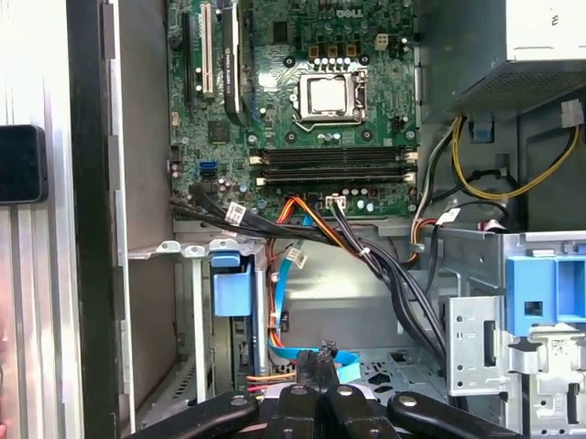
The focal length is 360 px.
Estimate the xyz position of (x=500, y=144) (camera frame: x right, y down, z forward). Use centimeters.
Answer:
(21.4, -8.1, 37.1)

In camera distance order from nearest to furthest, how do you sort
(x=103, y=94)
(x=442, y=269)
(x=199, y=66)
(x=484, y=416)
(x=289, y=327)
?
(x=103, y=94)
(x=484, y=416)
(x=442, y=269)
(x=199, y=66)
(x=289, y=327)

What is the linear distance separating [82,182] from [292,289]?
233mm

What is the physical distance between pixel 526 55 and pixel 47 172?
0.43m

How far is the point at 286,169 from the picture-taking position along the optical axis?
0.35 meters

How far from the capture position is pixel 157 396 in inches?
10.83

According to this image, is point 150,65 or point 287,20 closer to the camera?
point 150,65

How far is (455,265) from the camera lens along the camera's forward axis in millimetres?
283

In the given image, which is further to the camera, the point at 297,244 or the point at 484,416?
the point at 297,244

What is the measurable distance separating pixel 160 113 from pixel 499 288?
1.027ft

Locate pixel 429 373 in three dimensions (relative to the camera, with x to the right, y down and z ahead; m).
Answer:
(0.129, 0.142, 0.340)

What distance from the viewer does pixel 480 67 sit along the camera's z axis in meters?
0.25

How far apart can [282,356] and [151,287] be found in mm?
127

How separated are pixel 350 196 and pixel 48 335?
0.35 metres

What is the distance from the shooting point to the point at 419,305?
0.29 meters

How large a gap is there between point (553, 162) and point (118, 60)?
33.4cm

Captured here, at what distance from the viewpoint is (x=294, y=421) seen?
3.66 inches

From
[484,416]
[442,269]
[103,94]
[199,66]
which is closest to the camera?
[103,94]

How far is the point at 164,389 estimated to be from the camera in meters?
0.29

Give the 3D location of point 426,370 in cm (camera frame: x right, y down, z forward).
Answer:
(12.8, 14.2, 34.6)

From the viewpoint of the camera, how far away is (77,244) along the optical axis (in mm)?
204

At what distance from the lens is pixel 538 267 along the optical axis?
8.20 inches
